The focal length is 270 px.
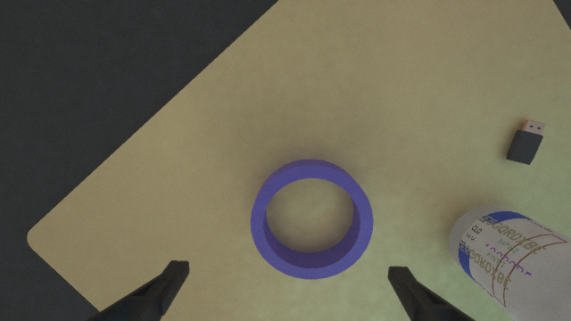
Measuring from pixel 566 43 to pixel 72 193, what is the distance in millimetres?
415

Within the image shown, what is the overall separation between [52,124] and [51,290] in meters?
0.161

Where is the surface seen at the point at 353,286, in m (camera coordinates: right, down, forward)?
(0.063, 0.116, 0.252)

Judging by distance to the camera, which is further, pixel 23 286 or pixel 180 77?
pixel 23 286

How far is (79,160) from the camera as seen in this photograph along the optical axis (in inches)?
9.29

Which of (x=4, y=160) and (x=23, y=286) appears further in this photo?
(x=23, y=286)

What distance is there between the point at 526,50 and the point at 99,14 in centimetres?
32.7

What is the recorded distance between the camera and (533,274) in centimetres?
16.2

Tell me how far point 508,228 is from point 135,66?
30.6 centimetres

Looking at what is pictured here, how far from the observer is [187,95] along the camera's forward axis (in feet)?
0.724

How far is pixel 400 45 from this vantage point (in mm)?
209

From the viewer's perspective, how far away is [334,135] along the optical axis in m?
0.224

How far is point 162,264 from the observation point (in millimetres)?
252

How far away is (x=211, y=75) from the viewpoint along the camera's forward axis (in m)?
0.217

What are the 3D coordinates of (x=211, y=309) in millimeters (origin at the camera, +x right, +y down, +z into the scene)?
(-70, 142, 261)

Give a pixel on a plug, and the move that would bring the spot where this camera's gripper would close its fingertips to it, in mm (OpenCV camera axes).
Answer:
(525, 143), offset (186, -72, 68)

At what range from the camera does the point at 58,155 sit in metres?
0.236
